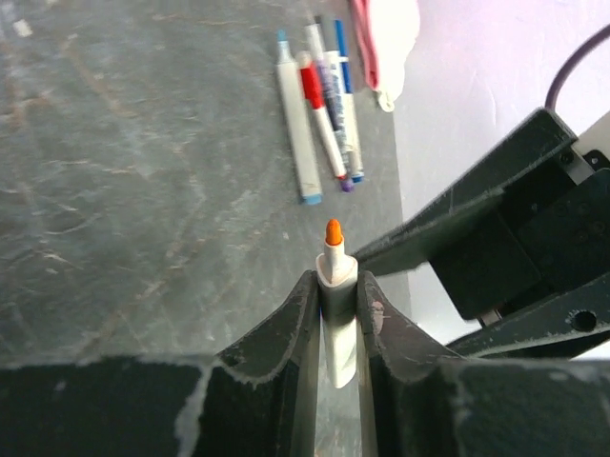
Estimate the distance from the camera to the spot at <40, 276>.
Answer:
The camera is 11.6 cm from the spot at <40, 276>.
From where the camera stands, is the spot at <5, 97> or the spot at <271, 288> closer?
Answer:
The spot at <5, 97>, I think.
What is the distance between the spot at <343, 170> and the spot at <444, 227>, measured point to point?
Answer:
About 17.7 cm apart.
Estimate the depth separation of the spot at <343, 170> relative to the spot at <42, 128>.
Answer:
The spot at <343, 170> is 23.0 cm farther back.
